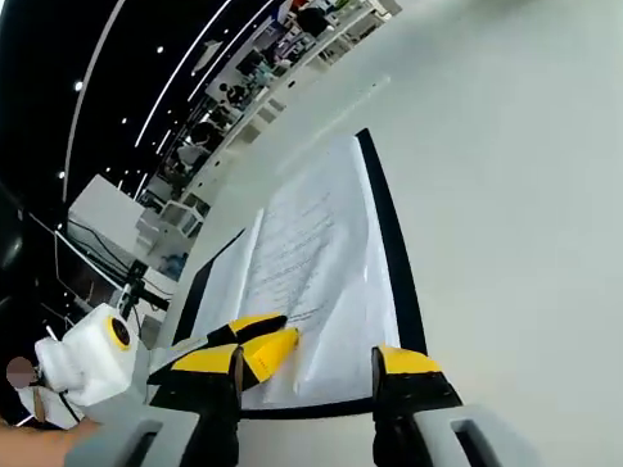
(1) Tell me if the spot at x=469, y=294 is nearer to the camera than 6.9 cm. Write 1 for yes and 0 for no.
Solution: 0
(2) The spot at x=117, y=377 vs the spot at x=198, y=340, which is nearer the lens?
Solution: The spot at x=117, y=377
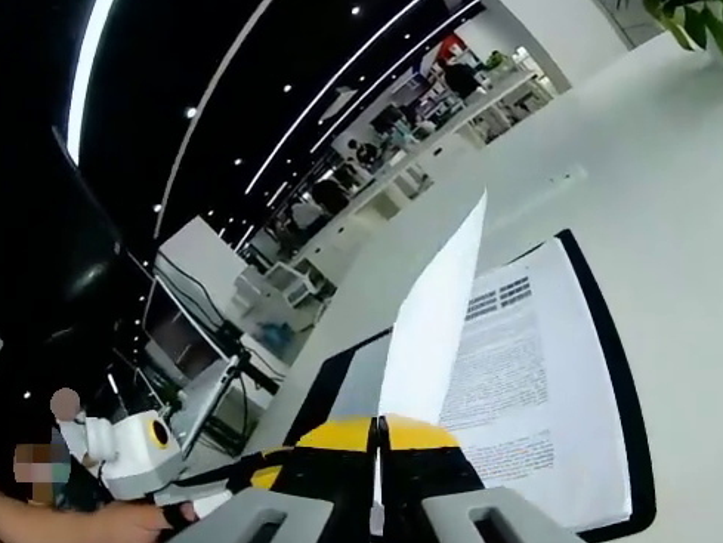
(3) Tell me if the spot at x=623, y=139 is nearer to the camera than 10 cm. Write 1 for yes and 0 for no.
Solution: 0
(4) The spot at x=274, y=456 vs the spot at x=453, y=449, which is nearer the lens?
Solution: The spot at x=453, y=449
